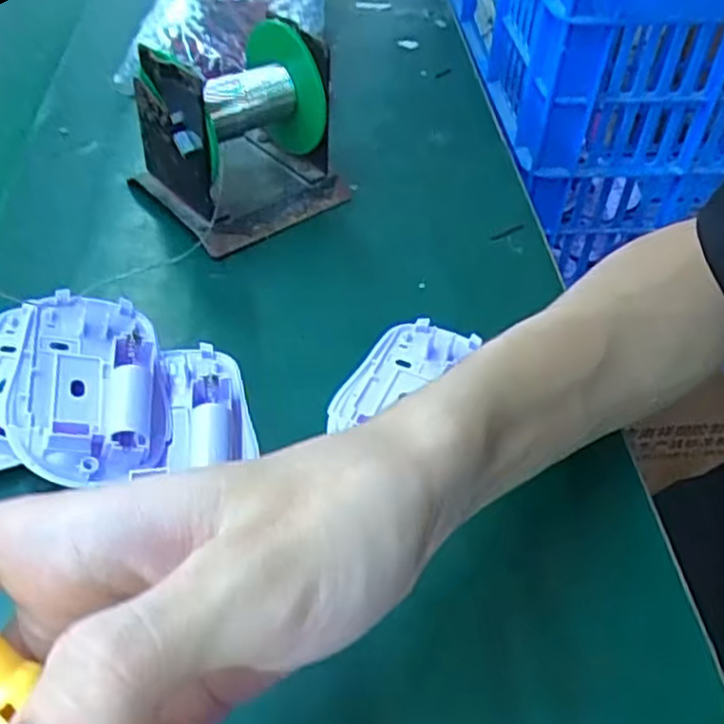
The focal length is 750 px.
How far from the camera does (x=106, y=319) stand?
323 millimetres

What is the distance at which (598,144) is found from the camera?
1.922 ft

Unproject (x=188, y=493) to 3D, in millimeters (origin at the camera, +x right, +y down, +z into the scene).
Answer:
(-36, 28, 156)

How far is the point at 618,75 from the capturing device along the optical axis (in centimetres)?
53.8

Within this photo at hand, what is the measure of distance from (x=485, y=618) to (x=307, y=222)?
23.5 cm

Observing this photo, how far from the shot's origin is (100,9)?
1.838ft

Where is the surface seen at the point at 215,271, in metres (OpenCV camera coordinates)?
(-0.074, -0.046, 0.377)

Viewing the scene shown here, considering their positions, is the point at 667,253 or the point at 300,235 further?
the point at 300,235

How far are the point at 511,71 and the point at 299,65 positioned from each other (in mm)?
323

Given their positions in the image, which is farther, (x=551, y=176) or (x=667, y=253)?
(x=551, y=176)

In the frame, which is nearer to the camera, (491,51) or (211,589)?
(211,589)

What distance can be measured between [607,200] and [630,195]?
1.9 centimetres

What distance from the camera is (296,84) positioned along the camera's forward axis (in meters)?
0.390

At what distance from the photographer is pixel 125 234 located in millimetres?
392

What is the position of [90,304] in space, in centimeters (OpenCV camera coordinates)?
(-11.8, -2.5, 32.5)

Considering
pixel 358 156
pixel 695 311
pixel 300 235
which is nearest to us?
pixel 695 311

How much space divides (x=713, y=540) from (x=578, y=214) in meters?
0.329

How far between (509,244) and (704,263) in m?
0.117

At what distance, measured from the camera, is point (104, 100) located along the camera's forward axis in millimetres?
473

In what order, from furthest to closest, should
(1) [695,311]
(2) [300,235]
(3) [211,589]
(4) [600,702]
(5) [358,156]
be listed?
(5) [358,156], (2) [300,235], (1) [695,311], (4) [600,702], (3) [211,589]

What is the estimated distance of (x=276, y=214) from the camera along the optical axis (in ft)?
1.320

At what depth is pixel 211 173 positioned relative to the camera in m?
0.370

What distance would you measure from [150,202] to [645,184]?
16.07 inches
